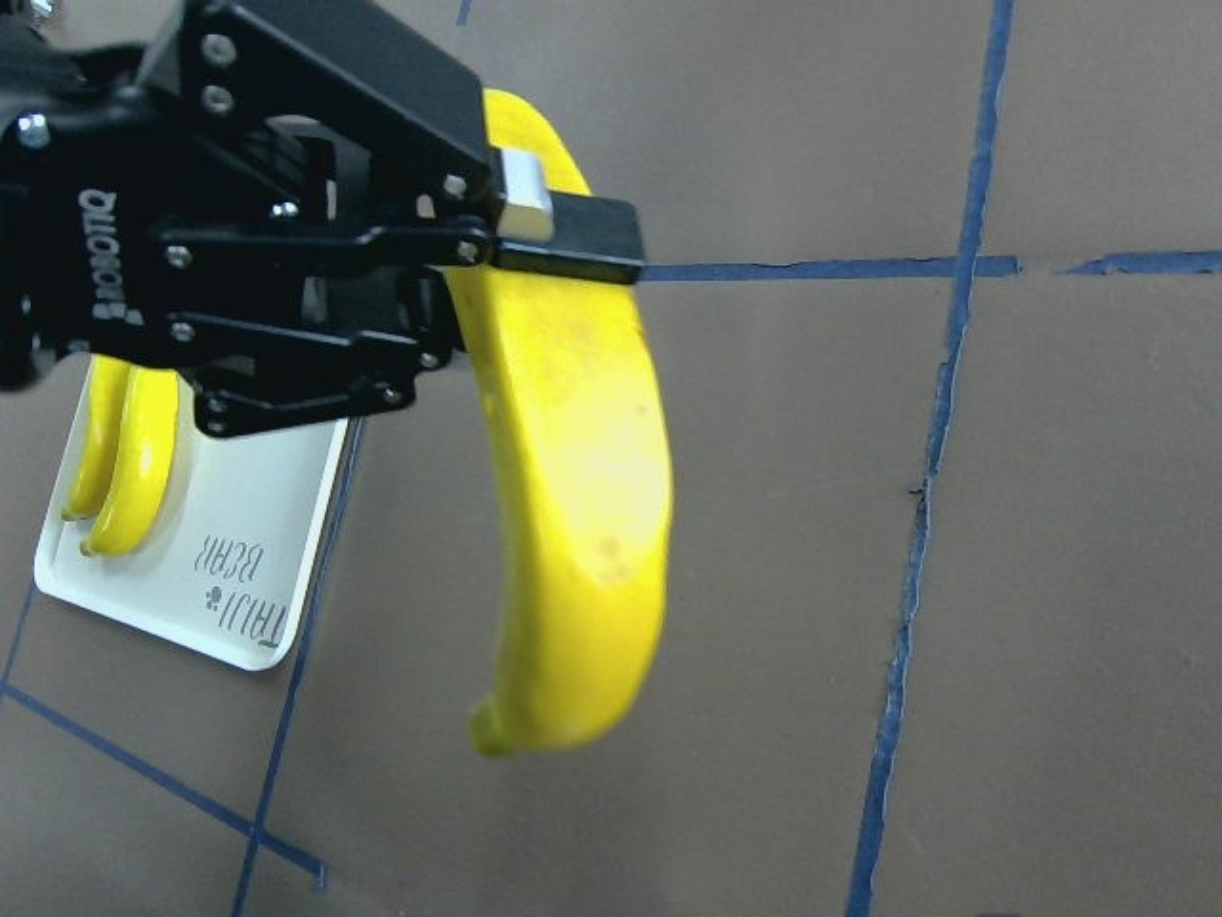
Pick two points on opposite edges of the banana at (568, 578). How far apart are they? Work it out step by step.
Physical size: about 10.8 cm
Endpoints: (554, 278), (576, 743)
Size in pixels = sqrt((576 - 554)^2 + (743 - 278)^2) = 466 px
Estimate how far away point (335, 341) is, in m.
0.190
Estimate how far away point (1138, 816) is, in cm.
33.9
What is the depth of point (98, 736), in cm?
72.2
